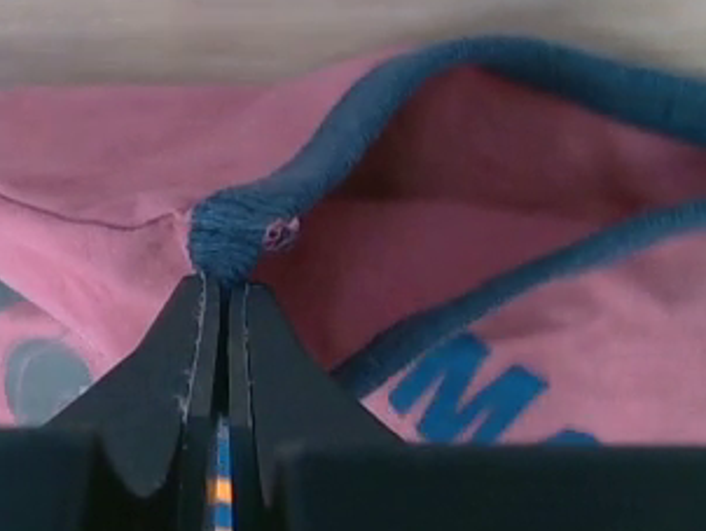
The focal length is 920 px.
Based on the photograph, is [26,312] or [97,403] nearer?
[97,403]

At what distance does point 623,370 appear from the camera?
0.206 metres

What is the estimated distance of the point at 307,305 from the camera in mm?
212

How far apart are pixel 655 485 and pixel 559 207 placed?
170mm

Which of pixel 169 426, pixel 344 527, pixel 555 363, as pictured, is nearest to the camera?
pixel 344 527

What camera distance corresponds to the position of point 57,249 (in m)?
0.207

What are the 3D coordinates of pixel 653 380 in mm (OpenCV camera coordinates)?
(63, 24, 205)

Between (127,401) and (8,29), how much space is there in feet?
0.599

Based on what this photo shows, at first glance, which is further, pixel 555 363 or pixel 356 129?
pixel 555 363

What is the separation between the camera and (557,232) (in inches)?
7.93

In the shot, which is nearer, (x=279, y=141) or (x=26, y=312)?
(x=279, y=141)

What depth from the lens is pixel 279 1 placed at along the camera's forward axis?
8.31 inches

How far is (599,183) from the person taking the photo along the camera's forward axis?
0.649 ft

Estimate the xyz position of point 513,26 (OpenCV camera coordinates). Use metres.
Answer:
(0.033, -0.050, 0.195)

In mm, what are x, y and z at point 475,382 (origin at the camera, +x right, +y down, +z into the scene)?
(27, 26, 217)

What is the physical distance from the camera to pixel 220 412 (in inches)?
4.06

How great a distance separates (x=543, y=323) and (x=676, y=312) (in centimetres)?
2.7

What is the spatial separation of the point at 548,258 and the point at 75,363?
13.6cm

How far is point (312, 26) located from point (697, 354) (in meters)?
0.109

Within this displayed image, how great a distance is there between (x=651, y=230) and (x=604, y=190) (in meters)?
0.013

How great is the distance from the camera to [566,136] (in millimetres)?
197

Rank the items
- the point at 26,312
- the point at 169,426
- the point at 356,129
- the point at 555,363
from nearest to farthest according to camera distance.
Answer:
the point at 169,426 → the point at 356,129 → the point at 555,363 → the point at 26,312

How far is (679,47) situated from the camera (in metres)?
0.185
